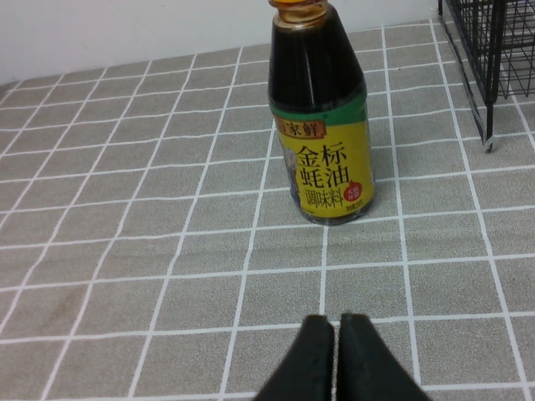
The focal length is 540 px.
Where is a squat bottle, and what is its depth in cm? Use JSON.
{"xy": [321, 118], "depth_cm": 29.1}
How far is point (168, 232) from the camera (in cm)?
36.1
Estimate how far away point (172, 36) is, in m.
0.547
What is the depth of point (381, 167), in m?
0.382
